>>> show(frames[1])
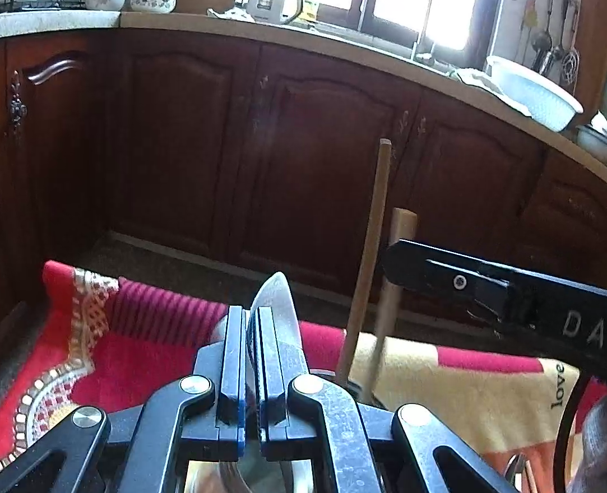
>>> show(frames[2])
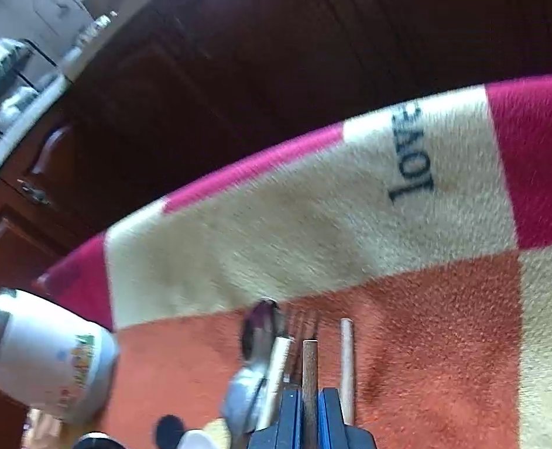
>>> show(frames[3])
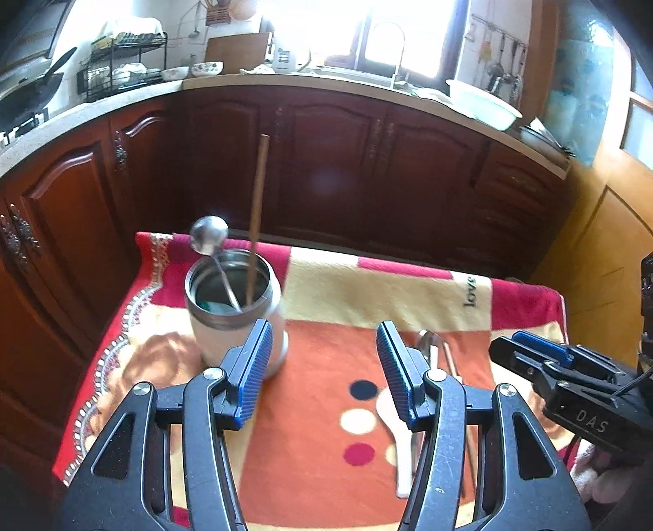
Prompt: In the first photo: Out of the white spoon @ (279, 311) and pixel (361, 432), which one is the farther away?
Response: white spoon @ (279, 311)

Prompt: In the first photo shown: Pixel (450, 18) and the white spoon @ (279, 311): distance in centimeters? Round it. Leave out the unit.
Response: 153

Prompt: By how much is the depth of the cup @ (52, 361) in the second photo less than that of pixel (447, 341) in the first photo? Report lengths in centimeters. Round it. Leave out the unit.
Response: 87

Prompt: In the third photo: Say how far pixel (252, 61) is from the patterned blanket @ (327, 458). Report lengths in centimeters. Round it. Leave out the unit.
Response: 158

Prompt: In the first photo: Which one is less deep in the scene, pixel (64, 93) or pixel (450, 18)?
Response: pixel (64, 93)

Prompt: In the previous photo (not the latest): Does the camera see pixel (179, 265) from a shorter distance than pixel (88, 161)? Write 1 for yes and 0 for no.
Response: 1

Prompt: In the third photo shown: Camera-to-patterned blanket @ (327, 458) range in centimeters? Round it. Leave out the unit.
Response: 21

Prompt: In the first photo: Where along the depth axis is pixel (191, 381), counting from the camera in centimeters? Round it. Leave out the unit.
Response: 8

